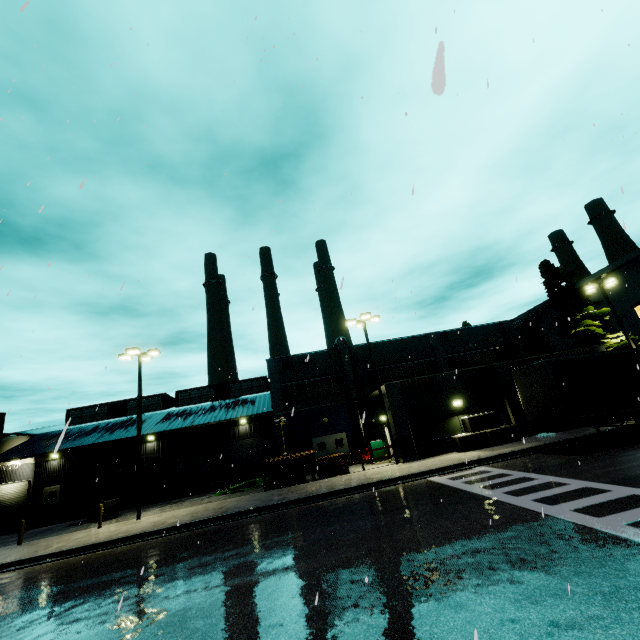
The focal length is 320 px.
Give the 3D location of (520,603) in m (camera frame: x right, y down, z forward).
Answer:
(2.95, 4.18, 4.71)

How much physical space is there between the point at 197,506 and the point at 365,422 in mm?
14356

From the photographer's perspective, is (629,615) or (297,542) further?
(297,542)

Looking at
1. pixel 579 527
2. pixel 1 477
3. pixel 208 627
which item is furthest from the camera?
pixel 1 477

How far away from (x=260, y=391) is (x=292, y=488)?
69.6ft

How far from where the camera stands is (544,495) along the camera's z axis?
940 centimetres

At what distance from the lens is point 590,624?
4039 mm

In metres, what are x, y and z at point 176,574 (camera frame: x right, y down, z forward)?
(-3.96, 7.01, 8.82)

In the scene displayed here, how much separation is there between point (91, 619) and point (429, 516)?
8.68 m

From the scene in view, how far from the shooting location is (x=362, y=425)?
27.2 m

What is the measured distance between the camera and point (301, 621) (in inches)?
211

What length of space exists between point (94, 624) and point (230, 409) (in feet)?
83.7

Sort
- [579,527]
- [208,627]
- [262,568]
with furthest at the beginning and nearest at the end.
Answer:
1. [262,568]
2. [579,527]
3. [208,627]

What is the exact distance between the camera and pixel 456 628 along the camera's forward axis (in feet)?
14.6

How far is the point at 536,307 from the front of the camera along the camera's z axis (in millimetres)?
52250

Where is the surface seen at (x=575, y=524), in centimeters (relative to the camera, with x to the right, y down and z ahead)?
(561, 449, 703)

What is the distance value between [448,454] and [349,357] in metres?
11.8

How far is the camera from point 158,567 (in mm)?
9750

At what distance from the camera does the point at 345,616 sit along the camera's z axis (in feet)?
17.3

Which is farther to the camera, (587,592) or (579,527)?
(579,527)

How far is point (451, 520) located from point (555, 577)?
3.88 m

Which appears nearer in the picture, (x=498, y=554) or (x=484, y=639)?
(x=484, y=639)

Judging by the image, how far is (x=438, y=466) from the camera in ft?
53.1
